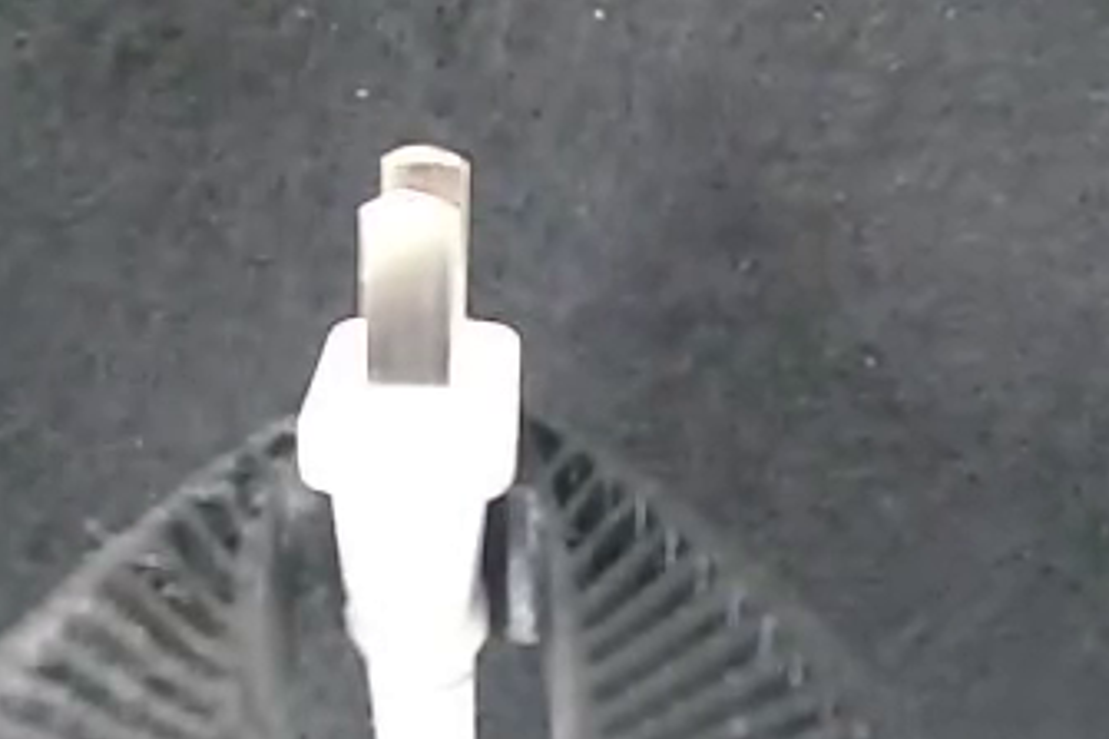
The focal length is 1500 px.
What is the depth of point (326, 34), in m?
0.15
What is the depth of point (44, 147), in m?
0.15
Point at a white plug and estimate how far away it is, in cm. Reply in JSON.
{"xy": [415, 379], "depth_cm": 11.0}
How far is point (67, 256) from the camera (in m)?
0.15
